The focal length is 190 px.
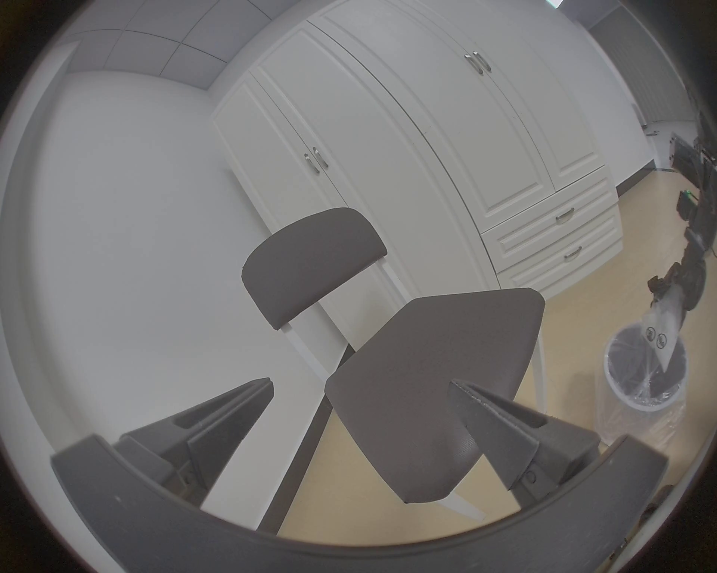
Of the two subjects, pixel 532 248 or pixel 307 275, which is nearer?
pixel 307 275

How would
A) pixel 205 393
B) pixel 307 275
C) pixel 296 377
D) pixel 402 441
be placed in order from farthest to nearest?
1. pixel 296 377
2. pixel 205 393
3. pixel 307 275
4. pixel 402 441

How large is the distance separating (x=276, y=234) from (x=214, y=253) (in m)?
0.613

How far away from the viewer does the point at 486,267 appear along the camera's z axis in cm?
70.9

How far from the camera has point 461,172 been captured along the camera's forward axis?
1.976ft

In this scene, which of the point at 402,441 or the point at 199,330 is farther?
the point at 199,330

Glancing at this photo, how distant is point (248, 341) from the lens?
77.8cm

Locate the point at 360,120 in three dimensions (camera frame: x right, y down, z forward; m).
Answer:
(0.010, -0.653, 0.609)

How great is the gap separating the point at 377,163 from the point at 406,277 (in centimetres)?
47.9

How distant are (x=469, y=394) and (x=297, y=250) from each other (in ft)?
1.514

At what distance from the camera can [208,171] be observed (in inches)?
36.50

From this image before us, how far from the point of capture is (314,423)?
820 millimetres

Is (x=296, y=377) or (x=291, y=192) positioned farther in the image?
(x=296, y=377)

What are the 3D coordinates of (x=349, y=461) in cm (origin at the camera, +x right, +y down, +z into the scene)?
(-3.6, 69.1, 60.4)

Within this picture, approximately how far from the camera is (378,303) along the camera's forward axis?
2.935 ft

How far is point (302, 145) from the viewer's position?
0.696m

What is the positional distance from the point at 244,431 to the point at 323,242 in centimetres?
46.8

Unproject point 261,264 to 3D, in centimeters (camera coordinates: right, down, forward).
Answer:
(-22.9, -5.5, 42.5)

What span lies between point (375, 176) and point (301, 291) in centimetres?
54.2

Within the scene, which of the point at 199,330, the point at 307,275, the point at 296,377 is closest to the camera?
the point at 307,275

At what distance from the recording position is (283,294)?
0.430 m

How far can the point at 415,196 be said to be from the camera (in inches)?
26.85

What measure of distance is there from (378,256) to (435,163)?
17.25 inches
